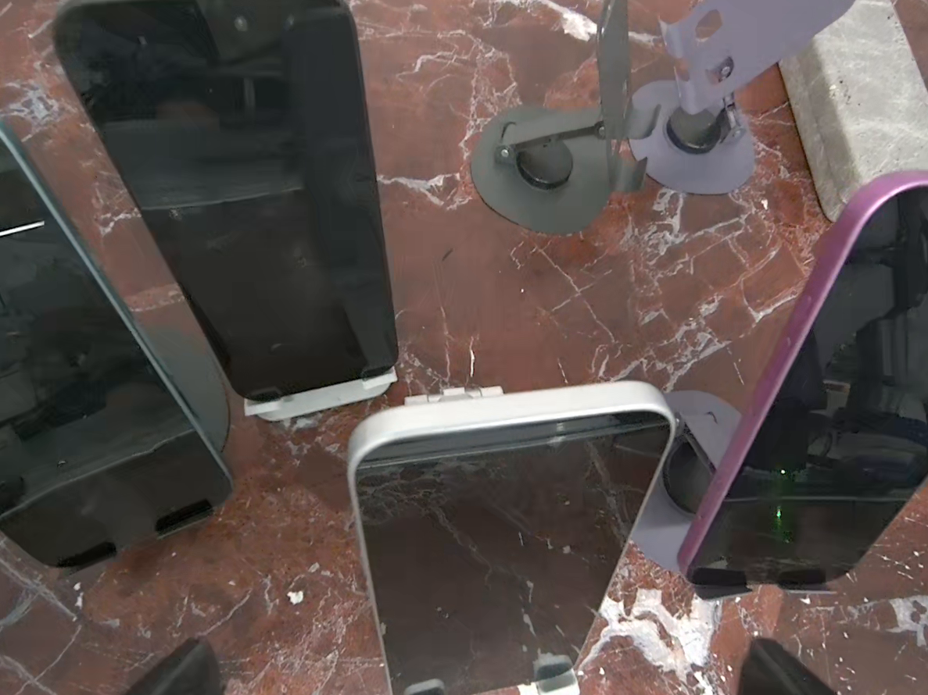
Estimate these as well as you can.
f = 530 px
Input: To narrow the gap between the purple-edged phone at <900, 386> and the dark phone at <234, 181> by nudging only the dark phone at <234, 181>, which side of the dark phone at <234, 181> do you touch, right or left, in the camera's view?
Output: left
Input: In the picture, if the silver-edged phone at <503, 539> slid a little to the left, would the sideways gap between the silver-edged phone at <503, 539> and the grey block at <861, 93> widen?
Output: yes
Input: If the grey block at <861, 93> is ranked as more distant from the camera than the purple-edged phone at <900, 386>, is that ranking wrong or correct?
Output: correct
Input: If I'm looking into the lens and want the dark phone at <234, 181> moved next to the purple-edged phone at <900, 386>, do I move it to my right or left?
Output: left
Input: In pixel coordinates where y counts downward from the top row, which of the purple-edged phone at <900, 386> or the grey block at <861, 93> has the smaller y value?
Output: the grey block
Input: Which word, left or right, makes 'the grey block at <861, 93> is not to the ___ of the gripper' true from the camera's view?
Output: left
